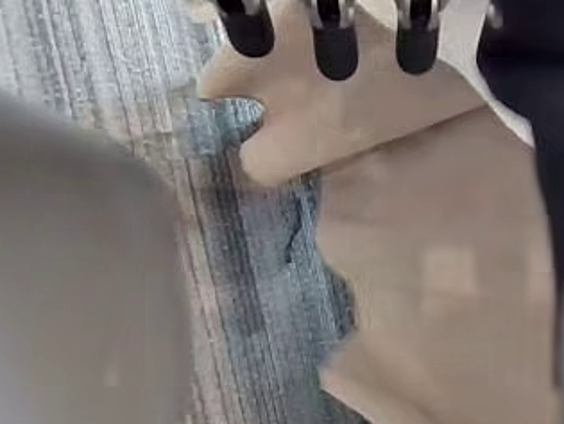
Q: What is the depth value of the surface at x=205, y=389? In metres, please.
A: 0.545 metres
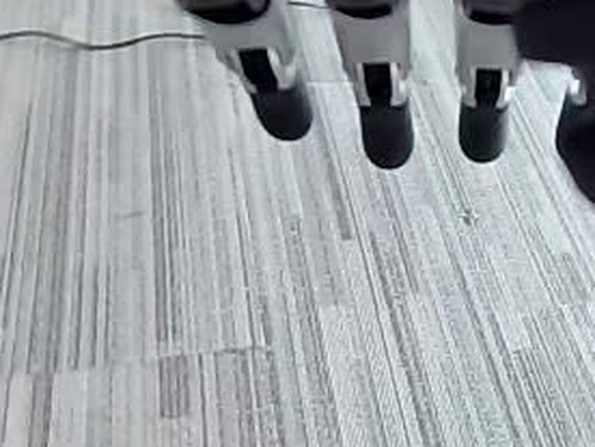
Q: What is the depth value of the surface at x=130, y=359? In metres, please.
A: 0.700 metres
